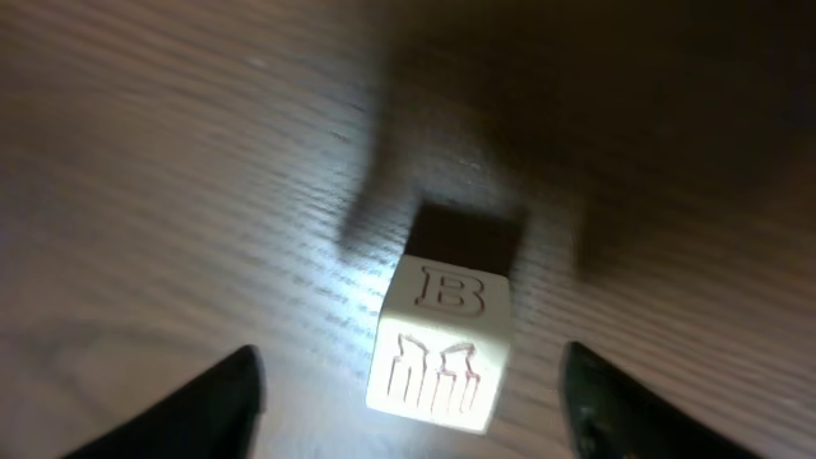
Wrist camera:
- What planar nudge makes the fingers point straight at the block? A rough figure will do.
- 1 centimetre to the right / 1 centimetre up
